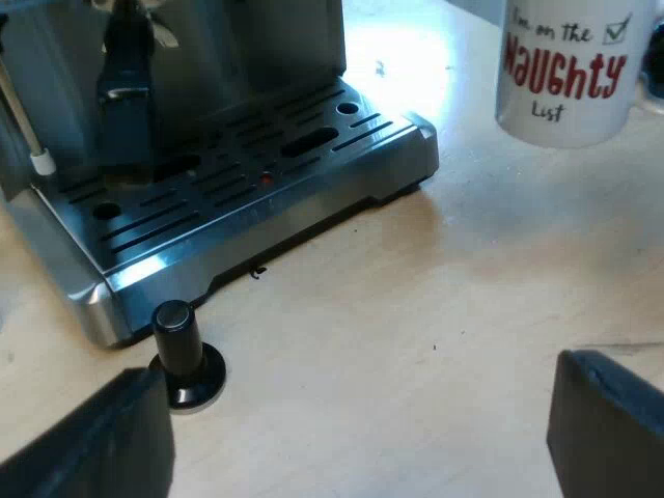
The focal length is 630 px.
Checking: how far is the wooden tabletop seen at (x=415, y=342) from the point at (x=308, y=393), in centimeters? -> 8.5 cm
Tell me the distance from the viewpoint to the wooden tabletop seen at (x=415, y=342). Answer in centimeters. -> 43.9 cm
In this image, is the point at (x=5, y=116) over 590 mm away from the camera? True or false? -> false
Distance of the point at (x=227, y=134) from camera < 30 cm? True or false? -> false
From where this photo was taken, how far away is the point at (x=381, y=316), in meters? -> 0.454 m
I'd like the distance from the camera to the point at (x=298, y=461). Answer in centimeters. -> 37.4 cm
